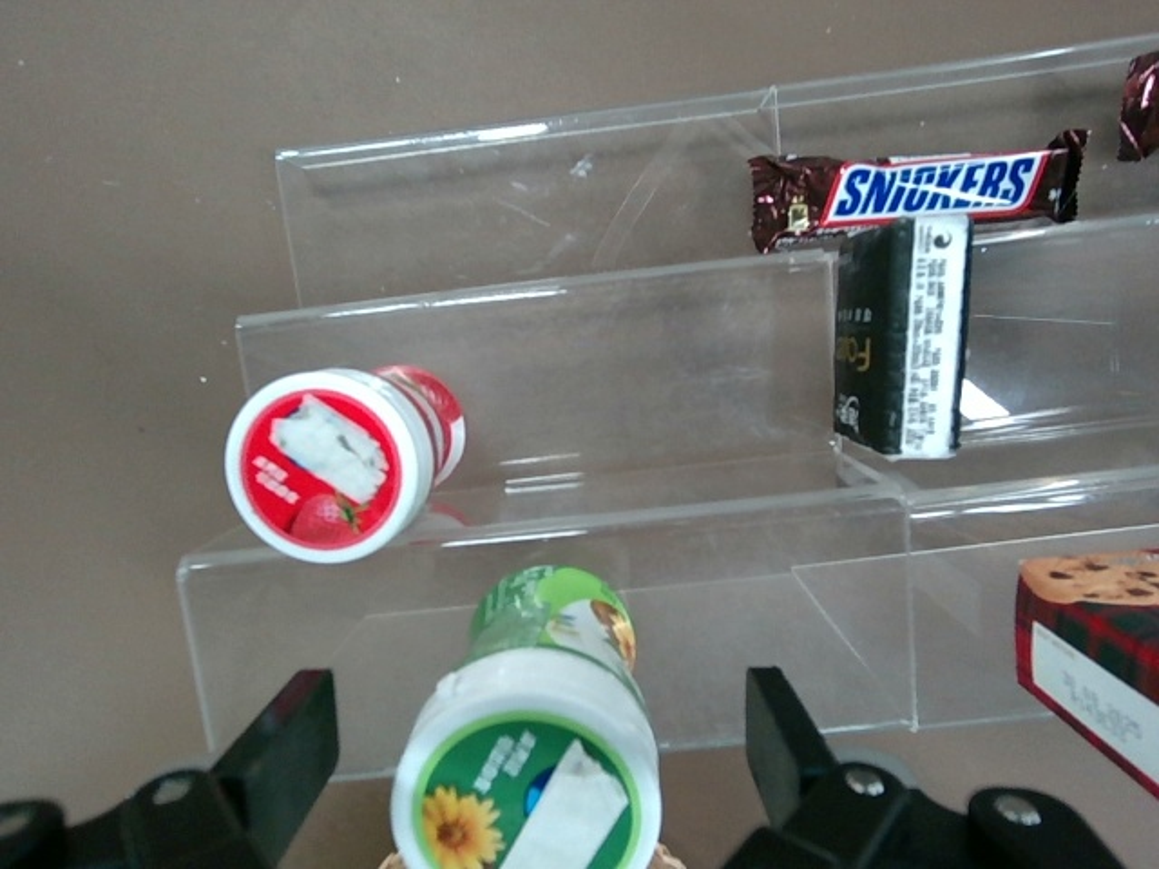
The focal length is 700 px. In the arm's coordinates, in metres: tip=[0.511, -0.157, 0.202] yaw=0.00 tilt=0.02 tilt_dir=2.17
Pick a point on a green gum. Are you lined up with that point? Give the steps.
Green gum: pixel (527, 761)
Where the gripper would land: (544, 675)
Offset right in the picture ≈ -0.002 m
Offset up in the picture ≈ -0.008 m
Picture right, in the arm's axes = (cos(yaw), sin(yaw)) = (cos(0.00), sin(0.00)) = (1.000, 0.000)
Picture up, in the arm's axes = (-sin(yaw), cos(yaw)) = (0.000, 1.000)
Move = offset right × picture right + offset up × picture up = -0.002 × (1.000, 0.000) + (-0.008) × (0.000, 1.000) = (-0.002, -0.008) m
Target = tip + move = (0.511, -0.157) + (-0.002, -0.008) = (0.509, -0.165) m
Length of the move = √((-0.002)² + (-0.008)²) = 0.008 m
Lined up (within 0.02 m)? 0.008 < 0.02, so yes
